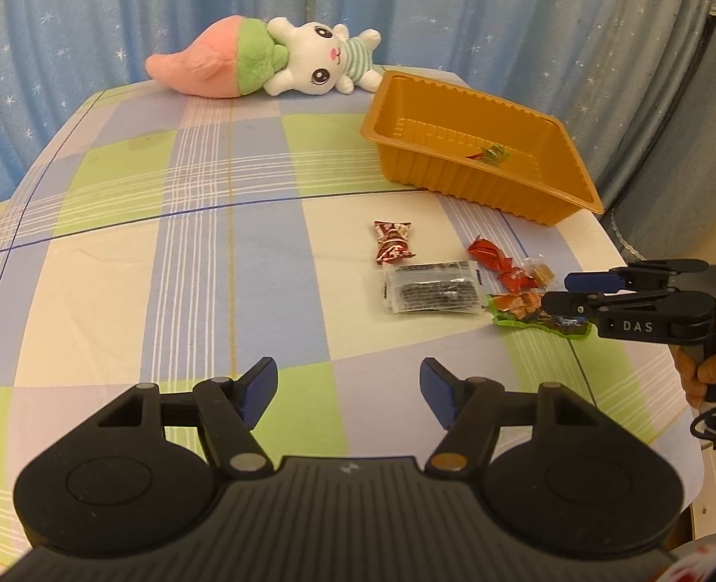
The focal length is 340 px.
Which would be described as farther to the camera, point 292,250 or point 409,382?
point 292,250

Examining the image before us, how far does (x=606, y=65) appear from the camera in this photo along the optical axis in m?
0.724

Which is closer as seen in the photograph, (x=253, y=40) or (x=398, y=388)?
(x=398, y=388)

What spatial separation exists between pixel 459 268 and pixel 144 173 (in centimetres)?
36.6

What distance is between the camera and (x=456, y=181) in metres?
0.339

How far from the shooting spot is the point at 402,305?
0.877ft

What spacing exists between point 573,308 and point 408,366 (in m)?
0.135

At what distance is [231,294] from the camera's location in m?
0.269

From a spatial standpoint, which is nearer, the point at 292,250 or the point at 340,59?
the point at 292,250

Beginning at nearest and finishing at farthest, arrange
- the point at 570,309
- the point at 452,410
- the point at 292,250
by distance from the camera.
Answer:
the point at 452,410
the point at 570,309
the point at 292,250

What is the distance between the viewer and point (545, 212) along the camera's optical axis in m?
0.339

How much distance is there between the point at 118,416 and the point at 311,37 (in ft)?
1.706

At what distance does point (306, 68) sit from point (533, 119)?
1.120 feet

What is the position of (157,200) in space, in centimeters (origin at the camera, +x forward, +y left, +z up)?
(31.7, 21.6, 9.7)

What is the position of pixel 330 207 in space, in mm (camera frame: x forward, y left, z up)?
(336, 27, 83)

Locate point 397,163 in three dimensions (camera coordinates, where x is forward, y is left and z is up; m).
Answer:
(0.337, -0.041, 0.131)

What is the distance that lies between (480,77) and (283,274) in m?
0.844

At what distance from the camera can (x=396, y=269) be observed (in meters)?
0.281

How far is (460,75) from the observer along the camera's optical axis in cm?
76.2

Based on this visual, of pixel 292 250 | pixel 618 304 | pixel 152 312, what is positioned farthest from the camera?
pixel 292 250

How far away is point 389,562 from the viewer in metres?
0.038

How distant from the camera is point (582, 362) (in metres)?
0.269

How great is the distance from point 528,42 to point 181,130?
33.90 inches
